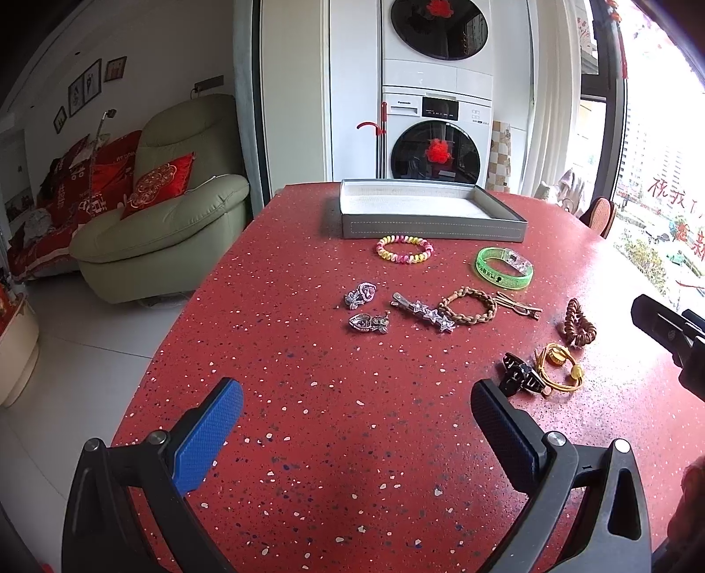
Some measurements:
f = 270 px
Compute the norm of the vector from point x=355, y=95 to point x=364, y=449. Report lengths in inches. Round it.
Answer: 58 inches.
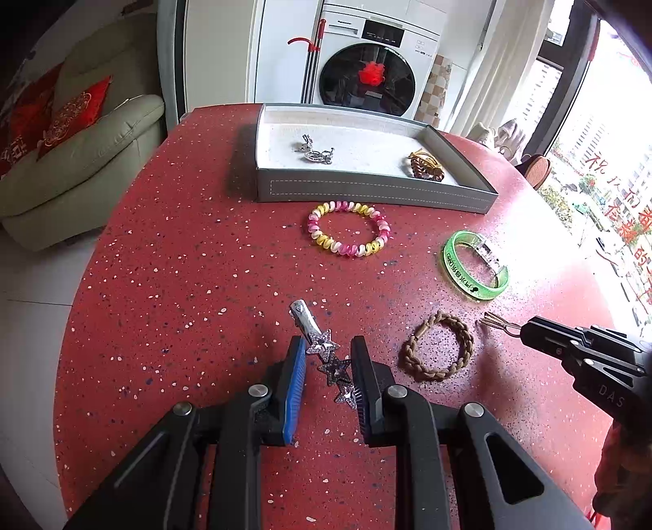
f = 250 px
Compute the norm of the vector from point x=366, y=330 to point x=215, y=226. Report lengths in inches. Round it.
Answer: 6 inches.
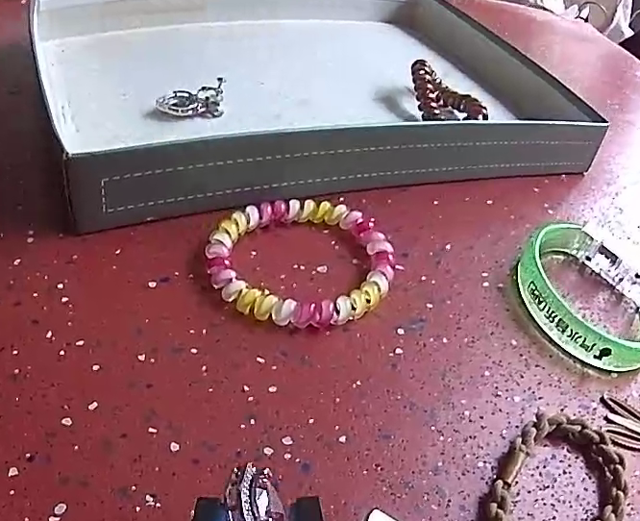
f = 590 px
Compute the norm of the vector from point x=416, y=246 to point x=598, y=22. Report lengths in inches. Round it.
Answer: 38 inches.
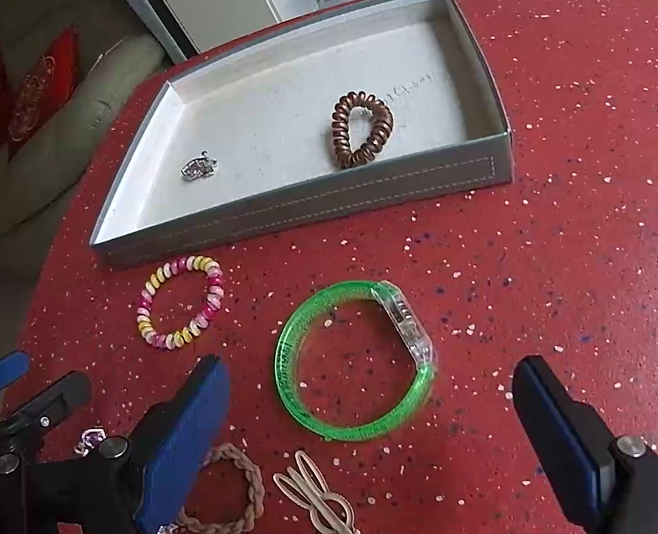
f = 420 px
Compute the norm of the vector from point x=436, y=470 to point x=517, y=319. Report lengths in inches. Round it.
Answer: 3 inches.
